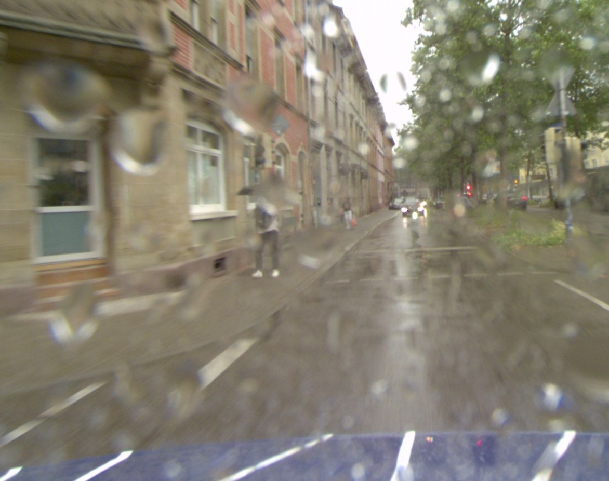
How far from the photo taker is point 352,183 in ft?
102

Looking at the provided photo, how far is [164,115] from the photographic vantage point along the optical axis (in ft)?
27.5

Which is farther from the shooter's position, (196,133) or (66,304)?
(196,133)

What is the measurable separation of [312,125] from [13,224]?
13.7 metres

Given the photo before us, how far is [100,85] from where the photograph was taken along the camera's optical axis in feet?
25.8

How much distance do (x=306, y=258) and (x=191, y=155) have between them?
5.10m

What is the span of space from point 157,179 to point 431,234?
45.1 ft

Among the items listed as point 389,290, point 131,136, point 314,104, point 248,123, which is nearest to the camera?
point 131,136

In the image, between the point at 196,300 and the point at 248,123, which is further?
the point at 248,123

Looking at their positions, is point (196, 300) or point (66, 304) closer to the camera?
point (66, 304)

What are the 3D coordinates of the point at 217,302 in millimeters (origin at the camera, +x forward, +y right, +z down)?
(8470, -1286, 983)

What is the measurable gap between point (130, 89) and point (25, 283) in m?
3.16

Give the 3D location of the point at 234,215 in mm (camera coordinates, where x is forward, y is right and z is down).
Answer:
(11295, -1416, -600)

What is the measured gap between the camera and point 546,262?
1073 cm

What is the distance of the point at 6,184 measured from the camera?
7391 millimetres

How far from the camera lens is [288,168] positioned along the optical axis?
1652cm

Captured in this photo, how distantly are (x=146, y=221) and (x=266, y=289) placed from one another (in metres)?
2.66

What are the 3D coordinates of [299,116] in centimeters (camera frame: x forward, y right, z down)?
(1744, -2, -455)

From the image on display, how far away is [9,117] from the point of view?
24.1ft

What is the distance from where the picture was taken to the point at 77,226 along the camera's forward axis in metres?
8.53

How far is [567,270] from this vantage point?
9440 millimetres

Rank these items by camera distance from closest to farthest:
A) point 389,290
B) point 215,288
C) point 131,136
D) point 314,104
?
1. point 131,136
2. point 389,290
3. point 215,288
4. point 314,104

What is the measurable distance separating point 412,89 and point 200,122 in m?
22.1
